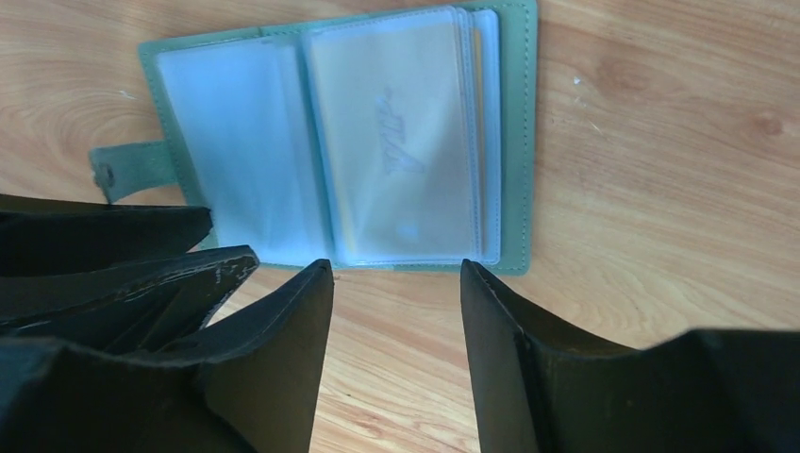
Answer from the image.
If you want to line up with the sage-green bifold card holder at [348, 122], is it a left or a right move? Answer: left
What is the depth value of the sage-green bifold card holder at [348, 122]? Answer: 15.7 centimetres
